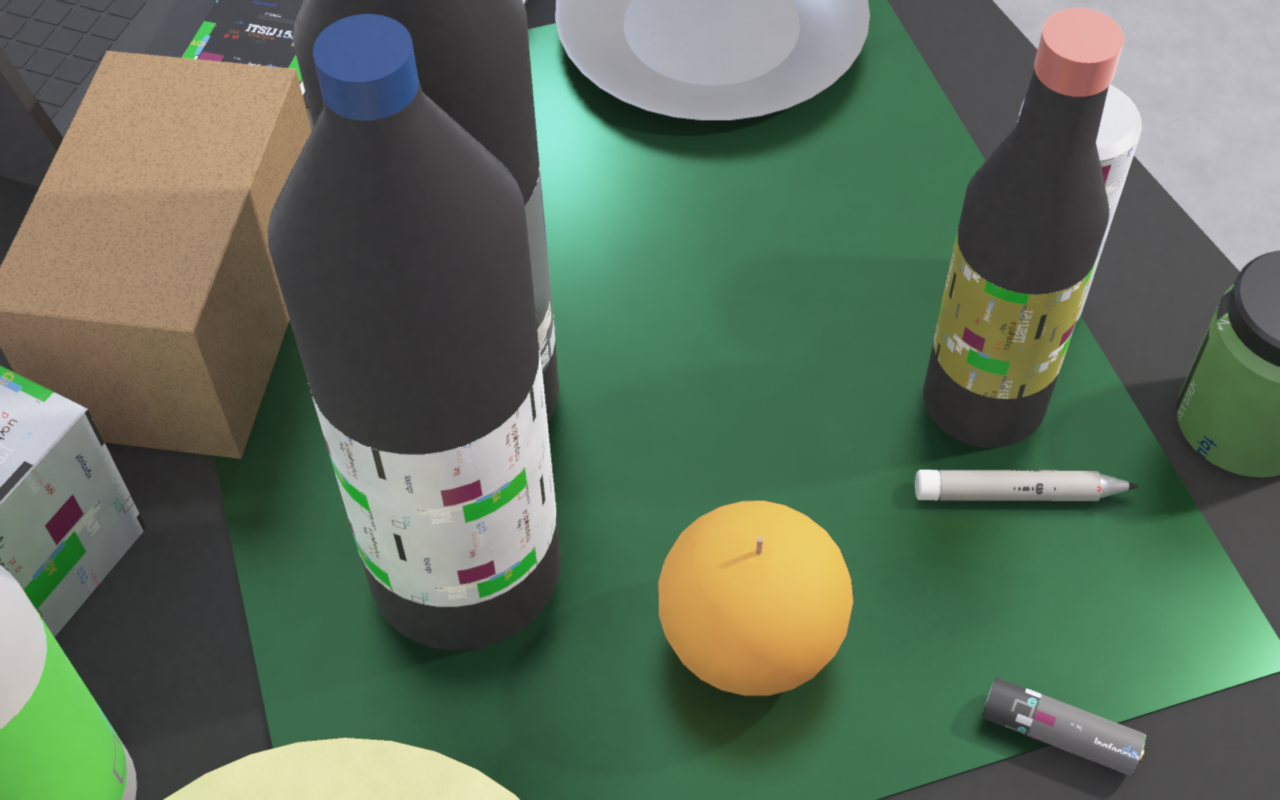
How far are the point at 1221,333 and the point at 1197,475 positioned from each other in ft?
0.267

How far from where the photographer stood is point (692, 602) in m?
0.664

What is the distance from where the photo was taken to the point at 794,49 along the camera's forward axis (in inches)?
36.96

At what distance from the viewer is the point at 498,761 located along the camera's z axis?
693 millimetres

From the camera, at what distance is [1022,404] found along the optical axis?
0.756m

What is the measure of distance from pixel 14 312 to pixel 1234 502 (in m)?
0.558

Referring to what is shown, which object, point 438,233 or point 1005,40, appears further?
point 1005,40

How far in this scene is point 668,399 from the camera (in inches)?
31.55

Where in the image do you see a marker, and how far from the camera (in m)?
(1017, 485), 0.755 m

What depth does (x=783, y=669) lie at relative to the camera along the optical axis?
66.4cm

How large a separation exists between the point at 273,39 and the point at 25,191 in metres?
0.158

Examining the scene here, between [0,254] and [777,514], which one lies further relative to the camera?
[0,254]

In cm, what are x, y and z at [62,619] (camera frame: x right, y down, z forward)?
(-25.7, 9.8, 73.1)

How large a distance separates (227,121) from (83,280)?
109 millimetres

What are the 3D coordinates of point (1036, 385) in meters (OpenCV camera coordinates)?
(0.181, -0.007, 0.747)

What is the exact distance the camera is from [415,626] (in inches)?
28.06

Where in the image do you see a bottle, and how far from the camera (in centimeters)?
[420,345], 54.6 centimeters

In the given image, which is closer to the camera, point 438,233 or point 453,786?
point 438,233

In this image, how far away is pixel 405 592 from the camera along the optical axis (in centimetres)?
68.8
